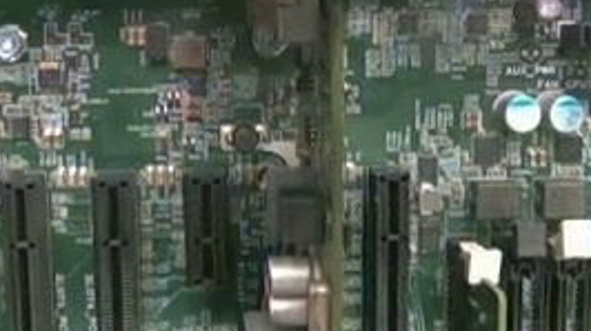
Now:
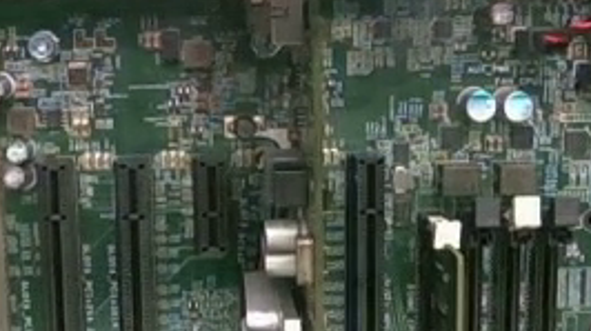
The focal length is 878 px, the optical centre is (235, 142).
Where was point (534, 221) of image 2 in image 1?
[587, 250]
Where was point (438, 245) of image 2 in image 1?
[474, 279]
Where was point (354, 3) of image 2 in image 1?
out of view
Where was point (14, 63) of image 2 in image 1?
out of view
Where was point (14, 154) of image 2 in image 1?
out of view
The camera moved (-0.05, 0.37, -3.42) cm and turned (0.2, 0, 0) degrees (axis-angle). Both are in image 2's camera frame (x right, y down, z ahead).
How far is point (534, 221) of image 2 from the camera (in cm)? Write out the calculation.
Match in image 1: (587, 250)
Lens distortion: small
Corrected for the turn = (587, 250) rotated by (-0.2, 0, 0) degrees = (587, 253)
Disparity in x = 587 - 534 = 53 px
Pixels from centre = 587 - 235 = 352 px
Depth = (focal length · move right - pixels from centre · move ahead) / disparity = (878 · (-0.05) - 352 · (-3.42)) / 53 = (-43.9 - (-1203.84)) / 53 = 1159.94 / 53 = 21.9 cm
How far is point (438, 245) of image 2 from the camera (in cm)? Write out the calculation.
Match in image 1: (474, 279)
Lens distortion: small
Corrected for the turn = (474, 279) rotated by (-0.2, 0, 0) degrees = (474, 282)
Disparity in y = 282 - 245 = 37 px
Pixels from centre = 282 - 142 = 140 px
Depth = (focal length · move down - pixels from centre · move ahead) / disparity = (878 · 0.37 - 140 · (-3.42)) / 37 = (324.86 - (-478.8)) / 37 = 803.66 / 37 = 21.7 cm
